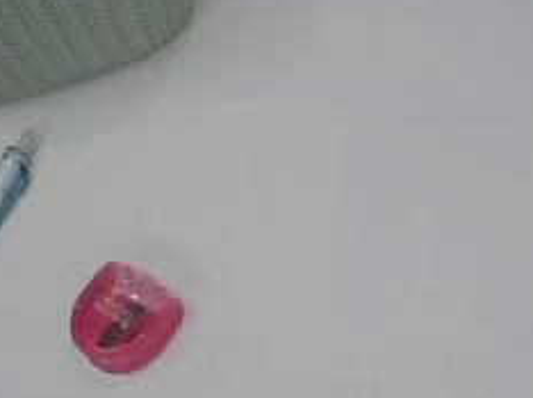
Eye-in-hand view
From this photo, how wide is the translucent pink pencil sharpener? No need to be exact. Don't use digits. Four centimetres
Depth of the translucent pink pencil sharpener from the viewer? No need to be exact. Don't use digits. Forty-three centimetres
